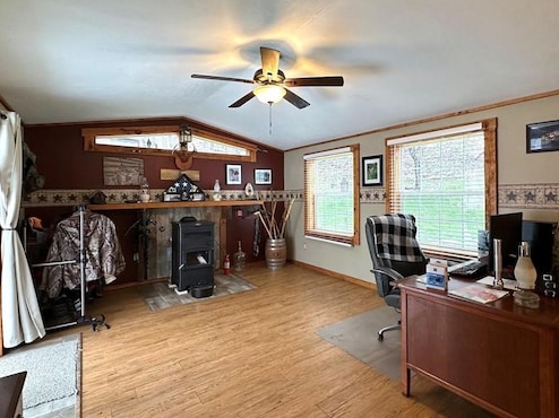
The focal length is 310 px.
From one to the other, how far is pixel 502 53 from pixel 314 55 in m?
1.39

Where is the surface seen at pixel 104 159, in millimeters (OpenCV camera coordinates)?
(-2372, -689, 4502)

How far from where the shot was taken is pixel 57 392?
7.71 feet

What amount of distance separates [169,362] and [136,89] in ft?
8.44

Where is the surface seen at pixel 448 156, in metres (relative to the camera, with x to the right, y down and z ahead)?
(1.88, -0.58, 3.28)

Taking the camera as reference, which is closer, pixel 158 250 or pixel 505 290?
pixel 505 290

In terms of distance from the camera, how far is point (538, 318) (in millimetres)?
1412

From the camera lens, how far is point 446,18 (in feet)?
5.90

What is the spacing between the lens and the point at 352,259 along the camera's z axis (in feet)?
14.8

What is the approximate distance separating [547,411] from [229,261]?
450 centimetres

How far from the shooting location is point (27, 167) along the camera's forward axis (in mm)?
3420

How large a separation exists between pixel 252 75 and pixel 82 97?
1.80 meters

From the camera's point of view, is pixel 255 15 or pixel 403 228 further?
pixel 403 228

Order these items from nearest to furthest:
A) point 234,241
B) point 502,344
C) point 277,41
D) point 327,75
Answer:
point 502,344
point 277,41
point 327,75
point 234,241

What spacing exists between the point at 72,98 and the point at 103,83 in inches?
24.5

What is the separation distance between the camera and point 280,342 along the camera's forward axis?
2858mm

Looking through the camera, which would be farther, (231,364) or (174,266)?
(174,266)

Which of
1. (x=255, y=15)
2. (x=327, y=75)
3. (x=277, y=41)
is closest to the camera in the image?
(x=255, y=15)

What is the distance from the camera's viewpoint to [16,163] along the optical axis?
9.51 feet

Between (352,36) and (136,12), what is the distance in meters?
1.38

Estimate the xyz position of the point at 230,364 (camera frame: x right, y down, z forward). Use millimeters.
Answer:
(-372, 1221, 2569)

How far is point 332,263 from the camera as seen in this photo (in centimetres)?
490

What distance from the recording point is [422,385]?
214cm
